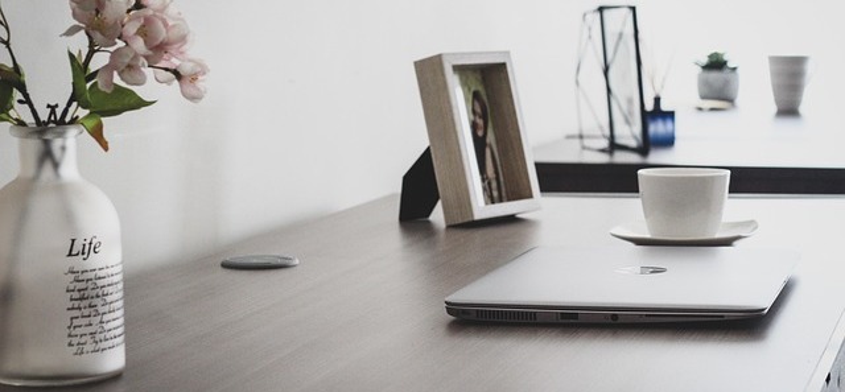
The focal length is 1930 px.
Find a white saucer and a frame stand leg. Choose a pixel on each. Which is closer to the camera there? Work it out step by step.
White saucer: at (717, 240), depth ≈ 195.2 cm
Frame stand leg: at (419, 189), depth ≈ 219.1 cm
Depths: 195.2 < 219.1
Closer to the camera: white saucer
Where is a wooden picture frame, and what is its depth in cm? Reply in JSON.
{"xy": [477, 136], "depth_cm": 220.9}
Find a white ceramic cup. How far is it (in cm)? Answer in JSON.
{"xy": [683, 201], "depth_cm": 195.3}
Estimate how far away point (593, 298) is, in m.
1.67
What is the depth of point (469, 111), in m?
2.20
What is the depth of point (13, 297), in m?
1.48
